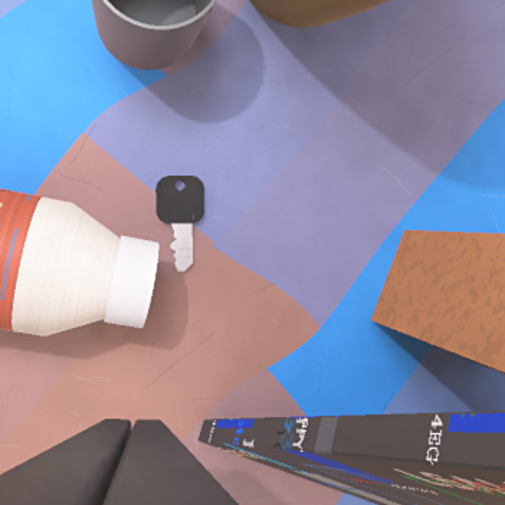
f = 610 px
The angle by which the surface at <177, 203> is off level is 0°.
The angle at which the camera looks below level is 76°.
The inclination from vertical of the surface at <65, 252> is 58°.
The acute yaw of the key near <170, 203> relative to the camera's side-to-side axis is 89°.
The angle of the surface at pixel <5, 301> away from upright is 61°.
